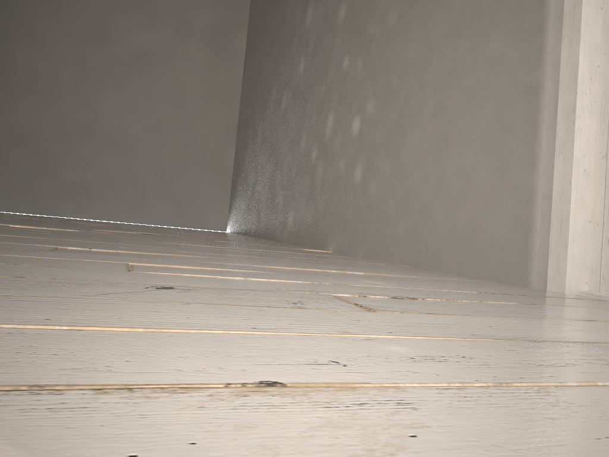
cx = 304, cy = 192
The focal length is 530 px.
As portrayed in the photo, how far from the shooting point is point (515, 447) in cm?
26

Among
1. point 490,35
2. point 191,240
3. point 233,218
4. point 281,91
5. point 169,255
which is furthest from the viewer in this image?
point 233,218

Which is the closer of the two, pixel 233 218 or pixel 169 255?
pixel 169 255

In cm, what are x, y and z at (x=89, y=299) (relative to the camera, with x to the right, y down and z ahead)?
(-24, 12, 58)

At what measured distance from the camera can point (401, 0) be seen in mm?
2290

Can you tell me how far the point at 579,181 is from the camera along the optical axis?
136 centimetres

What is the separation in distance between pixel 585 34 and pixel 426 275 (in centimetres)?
78

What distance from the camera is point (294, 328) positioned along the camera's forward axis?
525mm

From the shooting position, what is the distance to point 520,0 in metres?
1.55

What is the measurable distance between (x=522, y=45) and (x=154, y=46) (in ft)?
15.0

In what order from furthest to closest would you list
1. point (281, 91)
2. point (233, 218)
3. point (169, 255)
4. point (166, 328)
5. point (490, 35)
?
point (233, 218)
point (281, 91)
point (490, 35)
point (169, 255)
point (166, 328)

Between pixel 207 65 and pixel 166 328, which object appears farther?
pixel 207 65

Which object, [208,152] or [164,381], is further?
[208,152]

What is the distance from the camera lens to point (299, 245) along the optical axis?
3.23 m

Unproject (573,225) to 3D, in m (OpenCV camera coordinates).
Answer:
(0.69, 0.09, 1.35)

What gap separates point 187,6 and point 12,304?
550 centimetres

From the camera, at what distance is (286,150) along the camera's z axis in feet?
12.2

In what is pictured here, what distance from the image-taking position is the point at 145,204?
532cm

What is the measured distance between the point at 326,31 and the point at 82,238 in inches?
80.2

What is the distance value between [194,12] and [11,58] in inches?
71.9

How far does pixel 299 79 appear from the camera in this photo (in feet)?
11.9

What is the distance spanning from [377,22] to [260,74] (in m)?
2.48

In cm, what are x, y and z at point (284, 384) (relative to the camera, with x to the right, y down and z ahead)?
(-1, 12, 34)
